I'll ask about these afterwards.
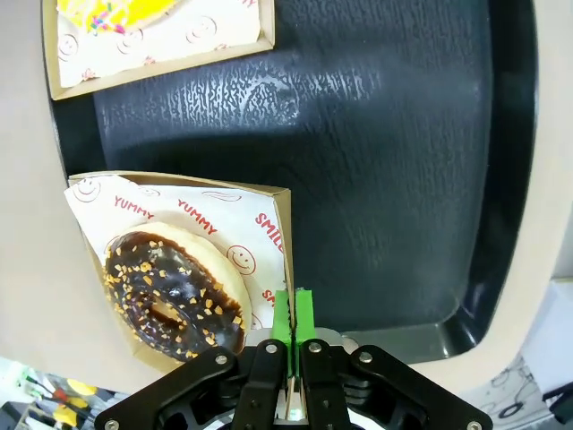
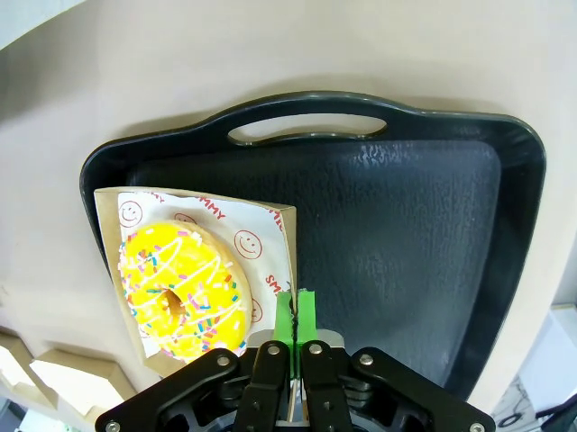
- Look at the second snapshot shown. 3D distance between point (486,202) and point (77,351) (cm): 42
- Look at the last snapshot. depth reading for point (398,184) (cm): 19
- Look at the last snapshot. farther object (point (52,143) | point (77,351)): point (77,351)
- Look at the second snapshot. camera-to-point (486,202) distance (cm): 19
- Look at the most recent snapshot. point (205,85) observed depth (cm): 17
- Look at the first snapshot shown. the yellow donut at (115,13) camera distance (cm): 12
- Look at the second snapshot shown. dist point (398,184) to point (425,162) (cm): 2
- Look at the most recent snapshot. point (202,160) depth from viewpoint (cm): 19
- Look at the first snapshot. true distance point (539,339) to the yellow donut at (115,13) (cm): 190
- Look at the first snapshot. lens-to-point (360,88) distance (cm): 17
